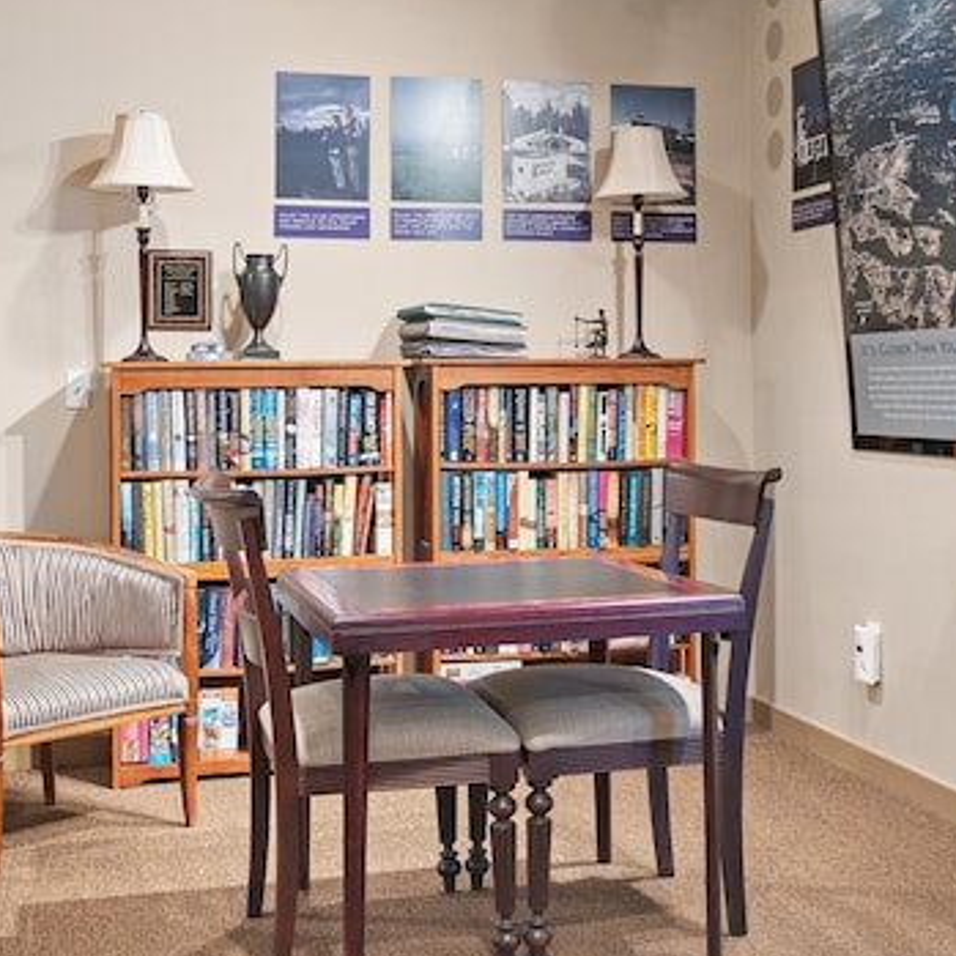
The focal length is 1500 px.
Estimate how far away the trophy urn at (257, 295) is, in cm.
473.8
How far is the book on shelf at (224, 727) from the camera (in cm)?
459.0
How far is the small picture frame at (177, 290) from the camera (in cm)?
484.0
